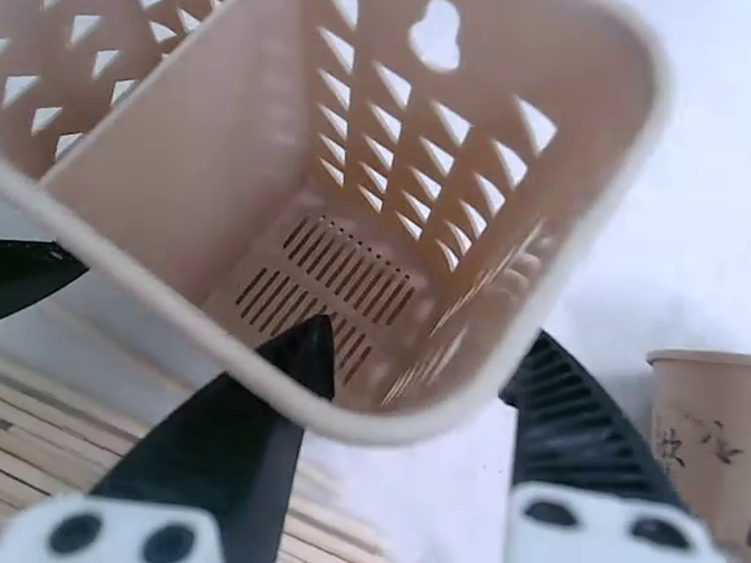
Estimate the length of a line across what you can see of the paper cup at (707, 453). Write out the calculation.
Physical size ≈ 4.9 cm
Edge pixels: (707, 352), (707, 522)
Size in pixels = 522 - 352 = 170 px
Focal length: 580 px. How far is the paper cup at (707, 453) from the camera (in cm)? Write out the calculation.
Distance from the camera = focal length · physical size / size in pixels = 580 · 4.9 / 170 = 16.7 cm
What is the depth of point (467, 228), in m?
0.195
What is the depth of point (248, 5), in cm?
15.4
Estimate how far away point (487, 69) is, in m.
0.139
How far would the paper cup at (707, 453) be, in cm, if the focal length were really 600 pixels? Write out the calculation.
Distance from the camera = focal length · physical size / size in pixels = 600 · 4.9 / 170 = 17.3 cm
